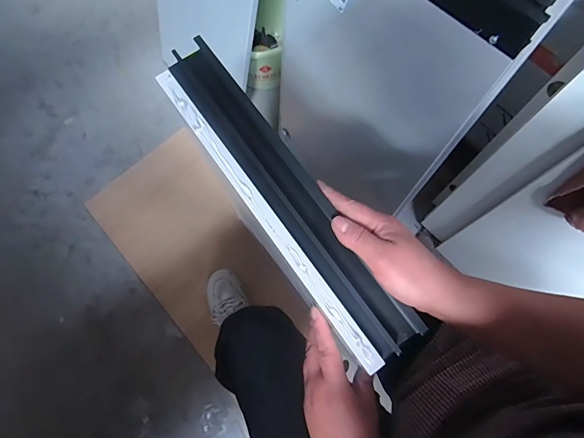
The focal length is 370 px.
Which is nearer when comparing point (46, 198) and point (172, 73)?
point (172, 73)

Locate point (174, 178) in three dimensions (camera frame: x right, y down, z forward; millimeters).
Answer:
(-351, -121, 1099)

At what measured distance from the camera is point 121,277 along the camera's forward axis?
1073 millimetres

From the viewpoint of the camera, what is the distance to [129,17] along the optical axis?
1.344 metres

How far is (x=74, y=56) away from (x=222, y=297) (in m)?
1.026

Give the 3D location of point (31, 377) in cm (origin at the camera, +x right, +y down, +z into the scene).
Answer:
(-71.4, 43.4, 101.4)

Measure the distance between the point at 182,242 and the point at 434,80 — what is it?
0.832 metres

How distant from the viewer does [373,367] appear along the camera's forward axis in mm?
323

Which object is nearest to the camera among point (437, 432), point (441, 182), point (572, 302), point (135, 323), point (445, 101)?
point (572, 302)

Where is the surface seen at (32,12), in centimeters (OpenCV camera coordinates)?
(-95.3, -75.6, 135.5)

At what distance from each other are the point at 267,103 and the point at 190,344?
2.490ft

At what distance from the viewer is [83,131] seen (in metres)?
1.210

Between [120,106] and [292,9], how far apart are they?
0.809 metres

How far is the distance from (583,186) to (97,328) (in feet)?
3.746

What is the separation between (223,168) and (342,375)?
0.797ft

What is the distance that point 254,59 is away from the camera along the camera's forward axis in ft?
3.373

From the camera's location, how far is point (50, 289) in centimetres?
106.4

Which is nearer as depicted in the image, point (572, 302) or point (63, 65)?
point (572, 302)

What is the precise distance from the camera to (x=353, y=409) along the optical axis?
35.4cm

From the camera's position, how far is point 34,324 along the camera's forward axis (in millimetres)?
1049

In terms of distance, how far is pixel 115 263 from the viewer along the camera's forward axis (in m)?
1.087

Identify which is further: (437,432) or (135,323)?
(135,323)

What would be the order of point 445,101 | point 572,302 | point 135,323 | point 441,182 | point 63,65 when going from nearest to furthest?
1. point 572,302
2. point 445,101
3. point 135,323
4. point 441,182
5. point 63,65
